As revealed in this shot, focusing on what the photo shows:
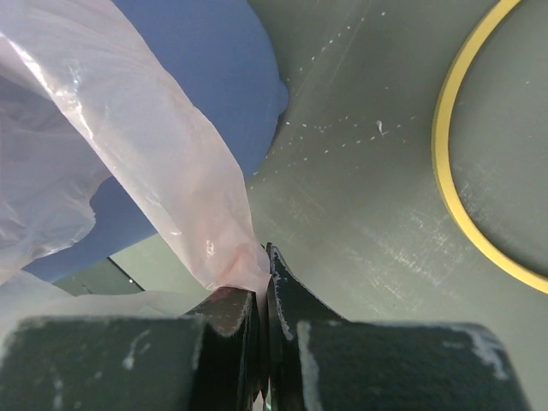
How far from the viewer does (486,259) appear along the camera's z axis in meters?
0.27

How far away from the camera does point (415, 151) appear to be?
0.898 feet

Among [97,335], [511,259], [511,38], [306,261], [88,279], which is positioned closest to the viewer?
[97,335]

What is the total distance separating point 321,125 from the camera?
0.30 meters

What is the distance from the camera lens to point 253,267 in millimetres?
114

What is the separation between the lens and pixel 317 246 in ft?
1.06

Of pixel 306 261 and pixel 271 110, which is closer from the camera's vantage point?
pixel 271 110

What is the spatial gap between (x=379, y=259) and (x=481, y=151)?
0.395 feet

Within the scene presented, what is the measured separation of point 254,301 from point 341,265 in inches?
9.31

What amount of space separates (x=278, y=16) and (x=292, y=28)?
0.02m

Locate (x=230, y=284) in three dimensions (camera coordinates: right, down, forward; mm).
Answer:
(-13, 23, 101)

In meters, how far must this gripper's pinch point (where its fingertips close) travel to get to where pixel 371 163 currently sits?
0.17

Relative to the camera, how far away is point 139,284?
41.8 centimetres

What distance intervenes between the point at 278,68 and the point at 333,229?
0.15 m

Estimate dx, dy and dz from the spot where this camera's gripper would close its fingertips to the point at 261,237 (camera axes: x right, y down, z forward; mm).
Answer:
(-9, 9, 193)

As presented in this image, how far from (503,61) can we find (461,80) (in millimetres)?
36

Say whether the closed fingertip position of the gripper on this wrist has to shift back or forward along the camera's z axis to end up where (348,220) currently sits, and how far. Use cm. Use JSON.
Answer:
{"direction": "forward", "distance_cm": 15.7}

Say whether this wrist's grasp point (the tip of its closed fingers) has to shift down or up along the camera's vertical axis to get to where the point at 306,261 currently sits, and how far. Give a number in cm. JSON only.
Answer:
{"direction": "down", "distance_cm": 3.2}

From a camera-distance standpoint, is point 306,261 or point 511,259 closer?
point 511,259

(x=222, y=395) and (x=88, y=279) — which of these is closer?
(x=222, y=395)

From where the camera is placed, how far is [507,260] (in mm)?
248

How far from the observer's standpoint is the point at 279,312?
8.1 cm

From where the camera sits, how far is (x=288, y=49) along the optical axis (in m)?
0.29

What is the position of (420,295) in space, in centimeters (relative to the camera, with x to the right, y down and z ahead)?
(13.0, 7.7, 29.4)

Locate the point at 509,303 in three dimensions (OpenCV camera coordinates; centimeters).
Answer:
(19.1, 7.7, 26.9)

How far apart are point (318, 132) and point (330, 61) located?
60 millimetres

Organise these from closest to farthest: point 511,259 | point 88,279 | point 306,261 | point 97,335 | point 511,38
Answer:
point 97,335 → point 511,38 → point 511,259 → point 306,261 → point 88,279
